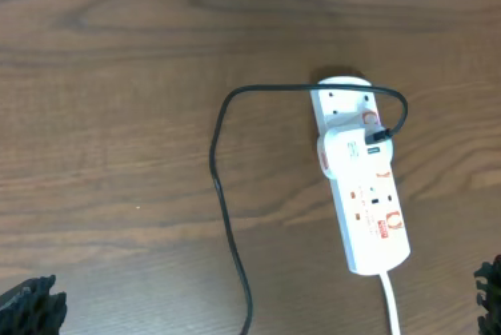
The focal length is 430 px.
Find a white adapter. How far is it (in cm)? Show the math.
Position in the image: (355, 162)
Endpoints: (344, 91), (376, 273)
Span in the image = √((376 - 344)² + (273 - 91)²) = 185 px
Real span ≈ 19.1 cm
Depth = focal length × real span / span in the image = 430 × 19.1 / 185 = 44.4 cm
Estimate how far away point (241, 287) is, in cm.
43.7
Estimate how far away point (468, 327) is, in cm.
47.2
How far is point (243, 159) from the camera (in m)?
0.459
